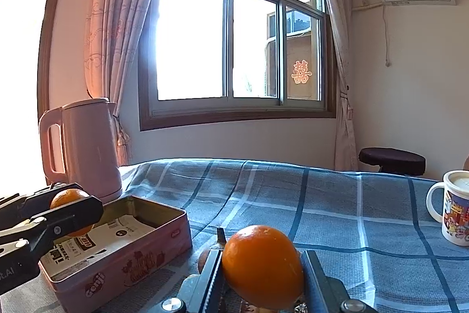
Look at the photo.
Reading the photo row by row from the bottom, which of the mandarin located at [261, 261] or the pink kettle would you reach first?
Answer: The mandarin.
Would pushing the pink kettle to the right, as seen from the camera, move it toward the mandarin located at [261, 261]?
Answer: Yes.
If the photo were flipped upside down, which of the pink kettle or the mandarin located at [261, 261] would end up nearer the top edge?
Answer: The mandarin.
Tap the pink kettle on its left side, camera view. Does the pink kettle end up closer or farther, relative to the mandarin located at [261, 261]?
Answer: Closer.
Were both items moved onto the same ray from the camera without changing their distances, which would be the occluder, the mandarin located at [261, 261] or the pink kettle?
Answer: The mandarin.
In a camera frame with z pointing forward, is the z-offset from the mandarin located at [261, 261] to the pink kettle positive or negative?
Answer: Positive.
